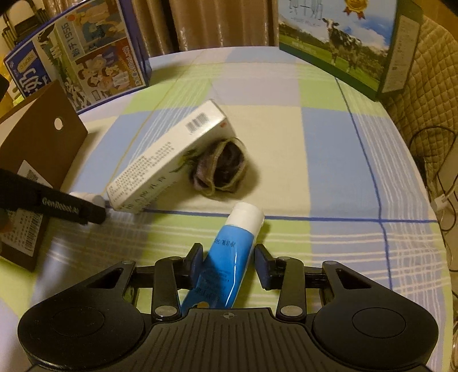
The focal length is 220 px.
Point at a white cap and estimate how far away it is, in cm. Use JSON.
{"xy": [245, 216], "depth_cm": 14.4}
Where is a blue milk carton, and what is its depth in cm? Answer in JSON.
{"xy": [80, 57], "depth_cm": 25.6}
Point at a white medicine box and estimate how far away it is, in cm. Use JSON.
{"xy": [169, 160], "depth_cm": 16.6}
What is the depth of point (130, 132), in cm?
28.2
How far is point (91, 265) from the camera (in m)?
0.177
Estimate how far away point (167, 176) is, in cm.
18.3
